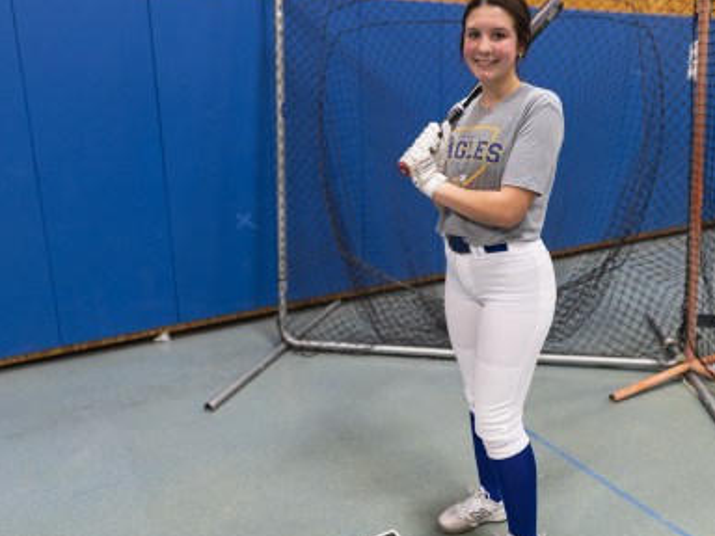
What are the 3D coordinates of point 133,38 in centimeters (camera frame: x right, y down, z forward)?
(-117, -120, 309)

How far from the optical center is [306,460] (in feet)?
7.83

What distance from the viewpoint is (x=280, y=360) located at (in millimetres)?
3278

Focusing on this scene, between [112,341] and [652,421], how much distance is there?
286cm

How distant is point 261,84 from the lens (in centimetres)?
344

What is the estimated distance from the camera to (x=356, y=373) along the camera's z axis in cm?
312

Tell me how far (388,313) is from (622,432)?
1646mm

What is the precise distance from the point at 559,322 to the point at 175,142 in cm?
242

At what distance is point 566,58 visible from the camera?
165 inches

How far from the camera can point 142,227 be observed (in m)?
3.35

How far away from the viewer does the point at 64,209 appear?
10.4 ft

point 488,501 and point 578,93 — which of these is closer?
point 488,501

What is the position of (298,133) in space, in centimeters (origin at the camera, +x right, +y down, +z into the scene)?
(-35, -82, 356)

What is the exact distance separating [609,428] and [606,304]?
4.93ft

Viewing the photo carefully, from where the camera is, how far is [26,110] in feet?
9.75

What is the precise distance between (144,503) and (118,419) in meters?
0.66

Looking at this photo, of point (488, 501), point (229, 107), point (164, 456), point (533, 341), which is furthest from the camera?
point (229, 107)

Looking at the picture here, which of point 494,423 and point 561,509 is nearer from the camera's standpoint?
point 494,423

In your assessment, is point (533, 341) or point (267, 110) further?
point (267, 110)

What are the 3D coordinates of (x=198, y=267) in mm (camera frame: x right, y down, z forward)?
(-936, -9, 3534)

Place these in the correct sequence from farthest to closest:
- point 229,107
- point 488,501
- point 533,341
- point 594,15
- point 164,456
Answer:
point 594,15
point 229,107
point 164,456
point 488,501
point 533,341

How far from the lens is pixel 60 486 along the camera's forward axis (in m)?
2.27

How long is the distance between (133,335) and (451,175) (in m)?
2.54
